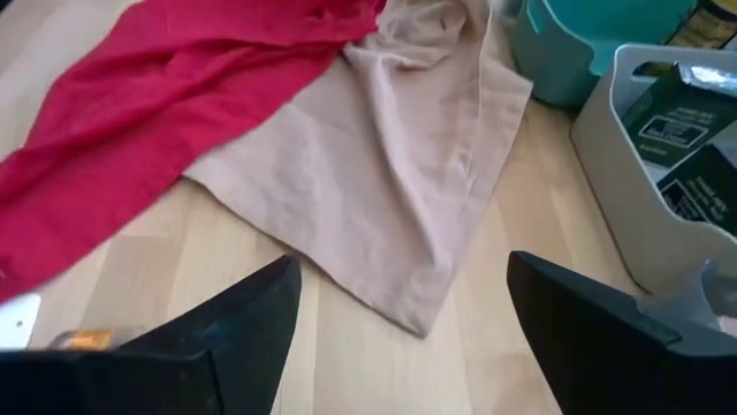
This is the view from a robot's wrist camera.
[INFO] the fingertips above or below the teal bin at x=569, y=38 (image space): below
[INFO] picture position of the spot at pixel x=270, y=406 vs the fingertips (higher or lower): lower
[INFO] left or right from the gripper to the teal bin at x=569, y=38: right
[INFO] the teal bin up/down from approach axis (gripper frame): 3.1 inches up
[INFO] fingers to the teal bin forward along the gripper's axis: 9.6 inches
